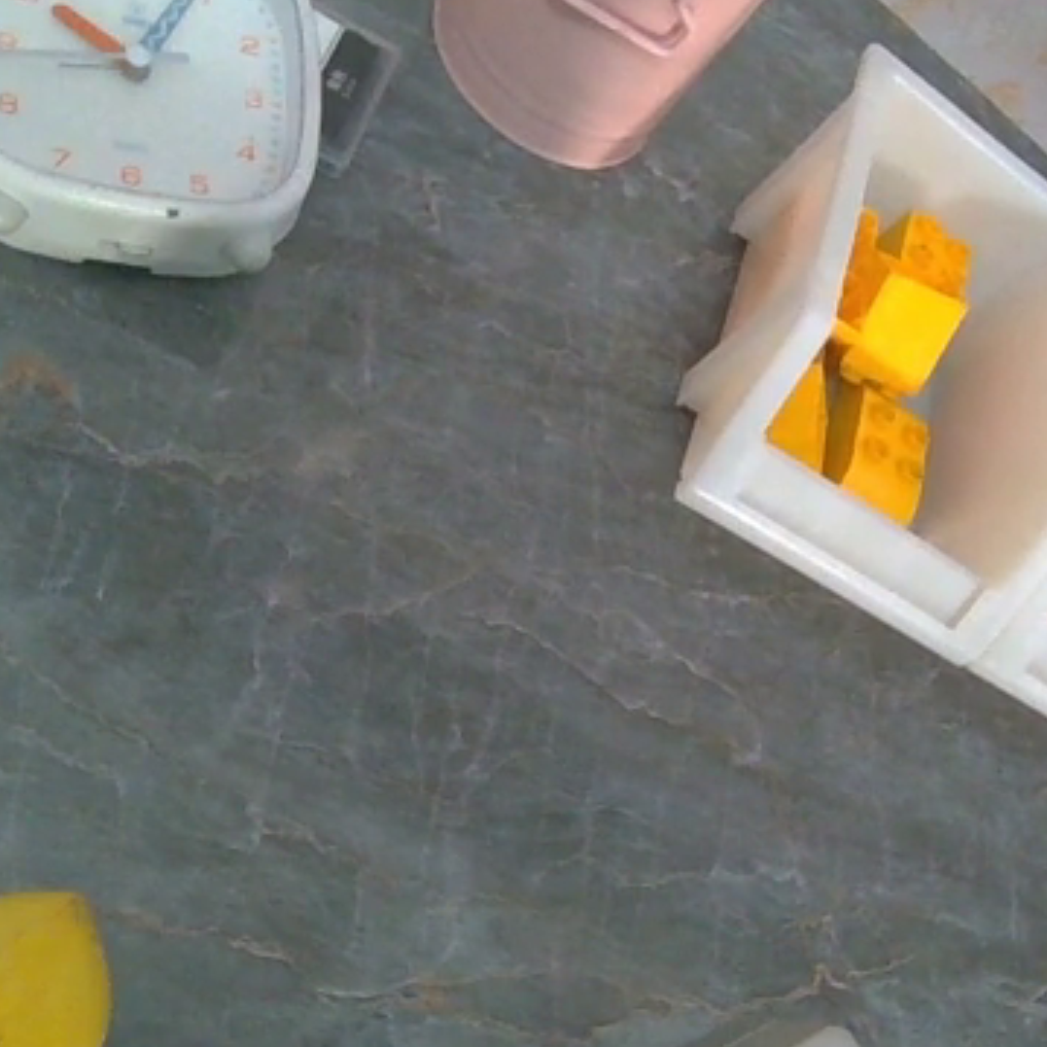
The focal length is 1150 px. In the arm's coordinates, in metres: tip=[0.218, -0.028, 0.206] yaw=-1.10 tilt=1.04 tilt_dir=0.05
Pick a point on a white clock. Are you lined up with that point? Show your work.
White clock: pixel (121, 45)
Spot straight below the gripper: (152, 1031)
Offset right in the picture ≈ -0.054 m
Offset up in the picture ≈ 0.226 m
Picture right, in the arm's axes = (cos(yaw), sin(yaw)) = (cos(-1.10), sin(-1.10)) = (0.454, -0.891)
Picture up, in the arm's axes = (-sin(yaw), cos(yaw)) = (0.891, 0.454)
Move = offset right * picture right + offset up * picture up = -0.054 * (0.454, -0.891) + 0.226 * (0.891, 0.454) = (0.177, 0.151) m
New position = tip + move = (0.218, -0.028) + (0.177, 0.151) = (0.395, 0.123) m
Distance to move = sqrt(0.177^2 + 0.151^2) = 0.233 m
Lined up (within 0.02 m)? 0.233 >= 0.02, so no
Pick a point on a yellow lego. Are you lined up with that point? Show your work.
Yellow lego: pixel (873, 444)
Spot straight below the gripper: (152, 1031)
Offset right in the picture ≈ 0.203 m
Offset up in the picture ≈ 0.191 m
Picture right, in the arm's axes = (cos(yaw), sin(yaw)) = (cos(-1.10), sin(-1.10)) = (0.454, -0.891)
Picture up, in the arm's axes = (-sin(yaw), cos(yaw)) = (0.891, 0.454)
Move = offset right * picture right + offset up * picture up = 0.203 * (0.454, -0.891) + 0.191 * (0.891, 0.454) = (0.262, -0.094) m
New position = tip + move = (0.218, -0.028) + (0.262, -0.094) = (0.480, -0.122) m
Distance to move = sqrt(0.262^2 + (-0.094)^2) = 0.278 m
Lined up (within 0.02 m)? 0.278 >= 0.02, so no
